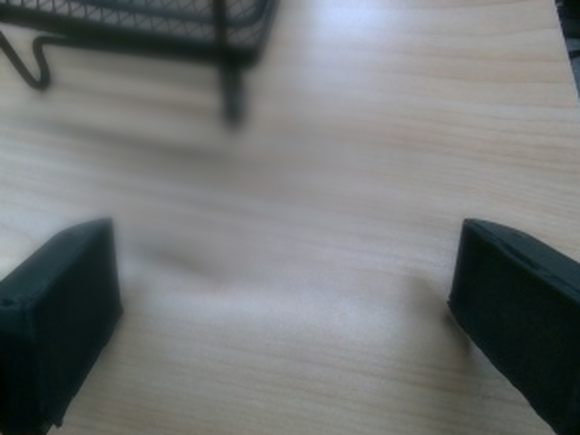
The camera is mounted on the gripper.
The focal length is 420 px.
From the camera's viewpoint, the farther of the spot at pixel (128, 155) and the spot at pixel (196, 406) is the spot at pixel (128, 155).
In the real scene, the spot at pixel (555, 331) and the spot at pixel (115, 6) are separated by 10.8 cm, point to point.
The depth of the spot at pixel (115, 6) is 9.3 cm.
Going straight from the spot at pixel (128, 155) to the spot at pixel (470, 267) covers 9.3 cm.
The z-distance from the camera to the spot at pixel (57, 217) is 10.7 cm.
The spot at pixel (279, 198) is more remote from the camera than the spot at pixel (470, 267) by 2.8 cm.
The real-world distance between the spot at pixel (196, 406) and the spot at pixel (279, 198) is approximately 5.7 cm.
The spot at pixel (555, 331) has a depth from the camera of 6.9 cm.
